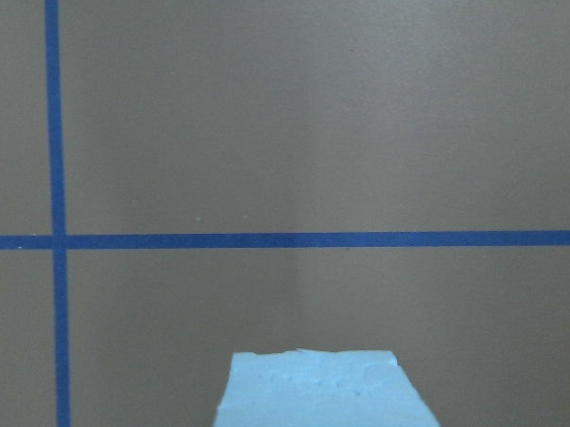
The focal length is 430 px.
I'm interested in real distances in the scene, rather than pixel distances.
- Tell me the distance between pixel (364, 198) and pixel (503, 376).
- 15.0 centimeters
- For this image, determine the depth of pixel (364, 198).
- 29.4 centimeters
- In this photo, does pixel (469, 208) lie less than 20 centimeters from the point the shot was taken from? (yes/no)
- no
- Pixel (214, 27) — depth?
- 29.9 centimeters
